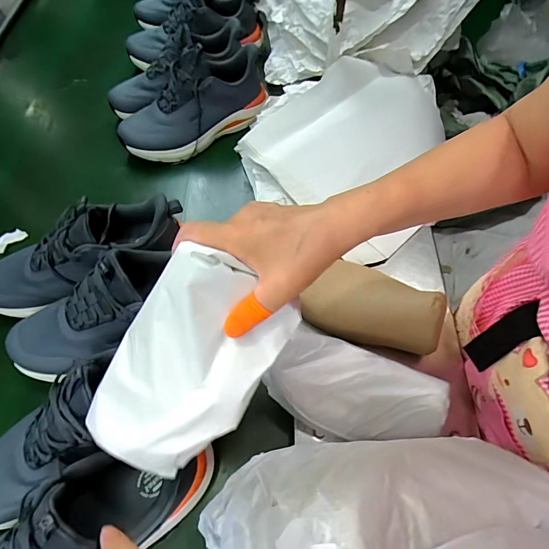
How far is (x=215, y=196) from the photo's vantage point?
2.213 feet

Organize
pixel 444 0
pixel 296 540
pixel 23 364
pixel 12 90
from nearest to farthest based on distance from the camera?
pixel 296 540
pixel 23 364
pixel 444 0
pixel 12 90

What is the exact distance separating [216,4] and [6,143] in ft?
2.290

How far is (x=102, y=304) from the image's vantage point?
46.8cm

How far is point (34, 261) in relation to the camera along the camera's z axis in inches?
20.83

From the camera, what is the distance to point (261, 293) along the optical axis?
0.260m

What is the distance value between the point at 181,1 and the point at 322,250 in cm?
88.1

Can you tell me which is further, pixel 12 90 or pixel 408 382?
pixel 12 90

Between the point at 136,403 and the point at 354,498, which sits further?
the point at 136,403

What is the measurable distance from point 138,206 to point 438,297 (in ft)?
1.465

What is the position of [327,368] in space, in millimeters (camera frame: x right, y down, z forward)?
(65, 115, 433)

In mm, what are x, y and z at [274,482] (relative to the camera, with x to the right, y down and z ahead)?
(0, 186, 316)

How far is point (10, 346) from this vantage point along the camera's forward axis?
19.09 inches

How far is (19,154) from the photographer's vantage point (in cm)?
103.2

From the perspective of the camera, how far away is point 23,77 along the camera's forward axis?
1.101 m

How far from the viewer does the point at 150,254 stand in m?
0.507

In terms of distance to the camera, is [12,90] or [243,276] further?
[12,90]

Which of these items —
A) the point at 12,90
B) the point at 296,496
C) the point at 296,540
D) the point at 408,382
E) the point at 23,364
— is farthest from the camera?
the point at 12,90

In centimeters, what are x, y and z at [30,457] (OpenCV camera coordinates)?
(-27.4, 20.5, 39.5)

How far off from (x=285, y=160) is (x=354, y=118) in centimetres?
17.7

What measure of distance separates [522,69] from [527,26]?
12.76 inches

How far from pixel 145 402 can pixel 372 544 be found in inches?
7.74

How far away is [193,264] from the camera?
251 mm
